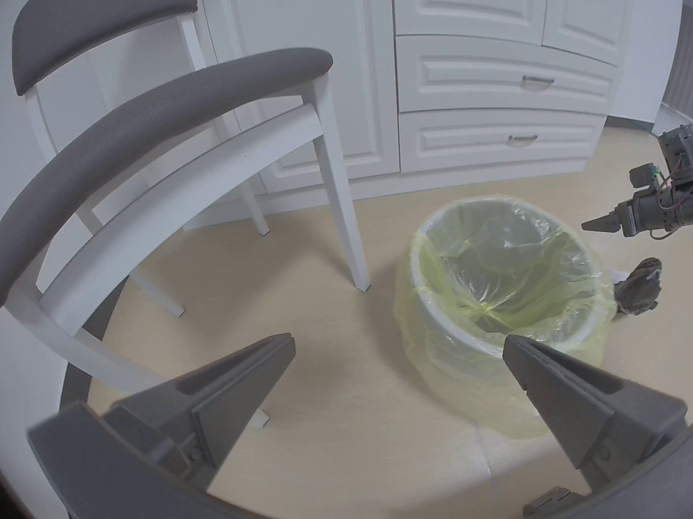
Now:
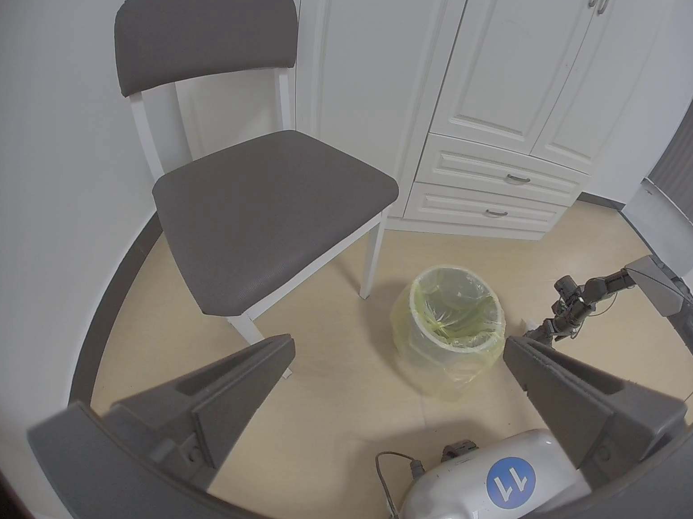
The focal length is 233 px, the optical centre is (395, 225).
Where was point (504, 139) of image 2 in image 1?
[501, 25]
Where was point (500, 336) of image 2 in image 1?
[609, 300]
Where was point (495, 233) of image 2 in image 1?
[528, 169]
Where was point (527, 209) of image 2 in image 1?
[560, 126]
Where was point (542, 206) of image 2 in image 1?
[576, 119]
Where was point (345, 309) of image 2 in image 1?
[337, 311]
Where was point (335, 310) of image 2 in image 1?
[324, 316]
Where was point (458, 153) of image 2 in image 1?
[446, 56]
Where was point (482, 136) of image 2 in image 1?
[471, 25]
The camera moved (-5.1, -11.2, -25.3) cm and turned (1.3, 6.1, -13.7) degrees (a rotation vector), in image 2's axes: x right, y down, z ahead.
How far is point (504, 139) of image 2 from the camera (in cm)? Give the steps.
Same point in image 1: (501, 25)
Lens distortion: too large to triangulate
Depth ≈ 71.5 cm
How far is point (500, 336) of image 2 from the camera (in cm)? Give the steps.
Same point in image 1: (609, 300)
Lens distortion: too large to triangulate
Depth ≈ 46.5 cm
